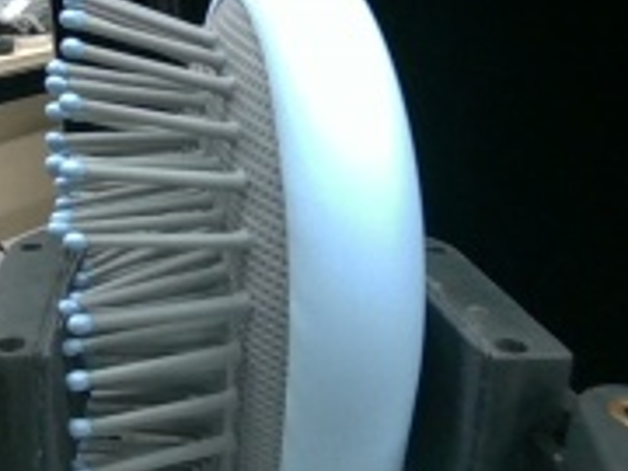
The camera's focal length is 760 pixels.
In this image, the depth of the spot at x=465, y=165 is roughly 118.8cm.
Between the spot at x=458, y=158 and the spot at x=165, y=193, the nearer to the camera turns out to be the spot at x=165, y=193.
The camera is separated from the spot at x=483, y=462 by 8.6cm.
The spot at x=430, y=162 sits 121.3cm from the camera.
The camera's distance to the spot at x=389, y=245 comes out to 8.0cm.
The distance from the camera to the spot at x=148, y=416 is 8.7cm.
